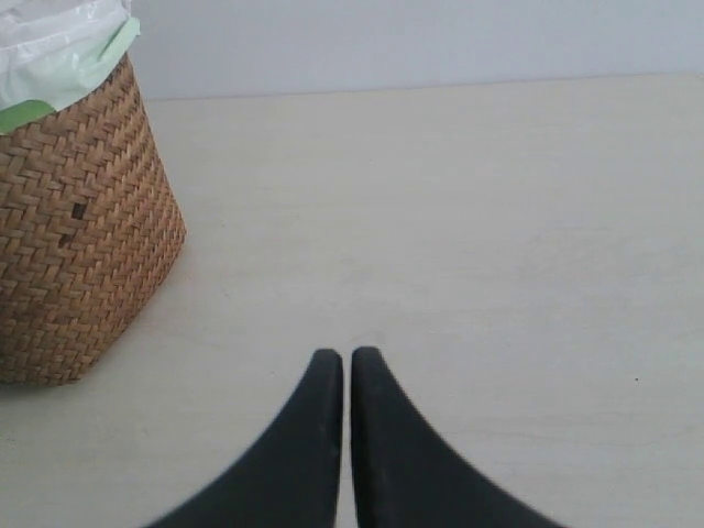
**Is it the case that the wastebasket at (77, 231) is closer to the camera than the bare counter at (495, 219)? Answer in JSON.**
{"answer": true}

